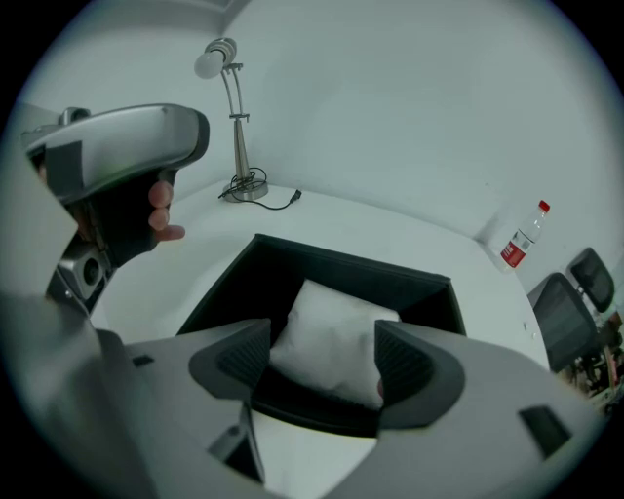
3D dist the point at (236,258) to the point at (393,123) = 45.7 centimetres
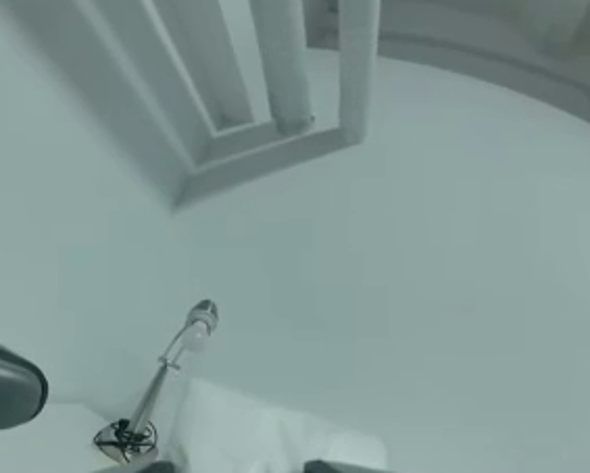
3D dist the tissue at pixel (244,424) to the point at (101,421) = 83.3 centimetres
